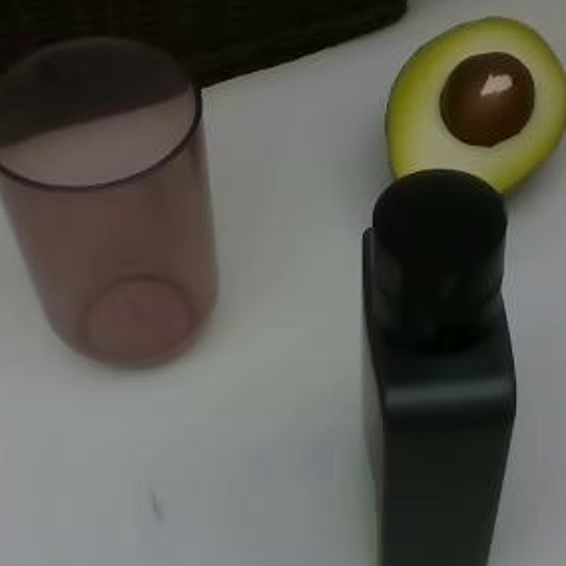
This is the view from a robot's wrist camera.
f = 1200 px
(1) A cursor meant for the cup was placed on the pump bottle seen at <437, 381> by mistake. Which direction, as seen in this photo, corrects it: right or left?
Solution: Left.
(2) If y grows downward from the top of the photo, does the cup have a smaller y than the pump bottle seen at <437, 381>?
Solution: Yes.
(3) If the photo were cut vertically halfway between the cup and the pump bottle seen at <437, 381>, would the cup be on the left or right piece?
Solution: Left.
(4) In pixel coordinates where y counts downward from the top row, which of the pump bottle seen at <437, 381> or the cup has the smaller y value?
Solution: The cup.
